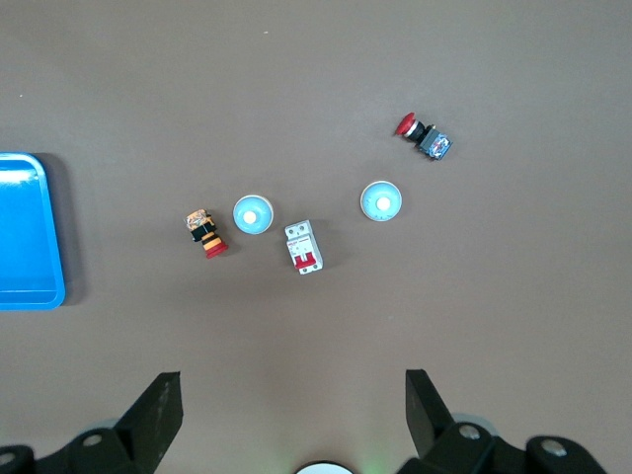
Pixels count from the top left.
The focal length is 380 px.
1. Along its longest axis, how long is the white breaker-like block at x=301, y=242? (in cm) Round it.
About 7 cm.
